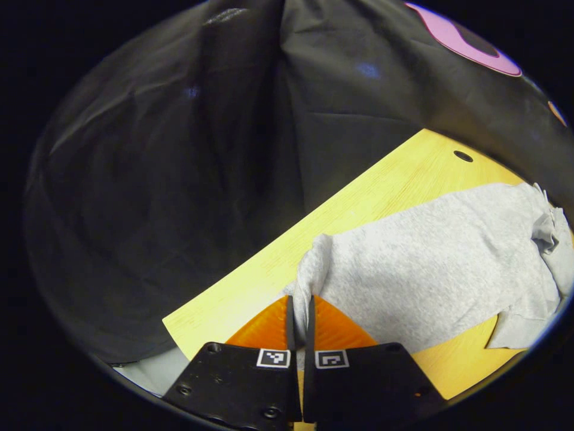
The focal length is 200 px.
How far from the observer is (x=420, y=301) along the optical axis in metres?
0.12

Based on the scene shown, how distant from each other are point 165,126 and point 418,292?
16.87 inches

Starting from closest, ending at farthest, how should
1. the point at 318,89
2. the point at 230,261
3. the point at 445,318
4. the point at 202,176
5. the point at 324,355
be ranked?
the point at 324,355 → the point at 445,318 → the point at 202,176 → the point at 318,89 → the point at 230,261

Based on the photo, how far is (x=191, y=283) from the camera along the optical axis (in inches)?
17.82

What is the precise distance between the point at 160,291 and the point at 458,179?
70.4 centimetres

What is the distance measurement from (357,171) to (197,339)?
0.63m

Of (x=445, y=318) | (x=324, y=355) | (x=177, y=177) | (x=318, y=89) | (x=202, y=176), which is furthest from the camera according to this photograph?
(x=318, y=89)

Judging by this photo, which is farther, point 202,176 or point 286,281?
point 202,176

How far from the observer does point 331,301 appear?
13.8 centimetres

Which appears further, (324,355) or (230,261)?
(230,261)

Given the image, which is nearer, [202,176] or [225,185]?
[202,176]

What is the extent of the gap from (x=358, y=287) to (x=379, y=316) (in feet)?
0.12

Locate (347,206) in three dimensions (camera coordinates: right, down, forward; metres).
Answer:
(0.073, -0.012, 0.223)

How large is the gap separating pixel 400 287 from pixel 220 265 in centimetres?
50.2

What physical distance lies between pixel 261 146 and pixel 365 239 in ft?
1.36

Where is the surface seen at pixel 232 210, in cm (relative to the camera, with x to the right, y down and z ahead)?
(-14.4, -1.6, 49.3)

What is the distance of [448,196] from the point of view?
20.1 centimetres

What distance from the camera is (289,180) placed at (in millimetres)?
668

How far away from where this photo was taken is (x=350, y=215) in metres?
0.21

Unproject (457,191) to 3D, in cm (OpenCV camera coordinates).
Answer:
(25.9, -4.4, 20.4)

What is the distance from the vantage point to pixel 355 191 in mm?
242

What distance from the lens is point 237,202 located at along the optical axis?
49.6 centimetres

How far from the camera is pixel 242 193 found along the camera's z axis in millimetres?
500
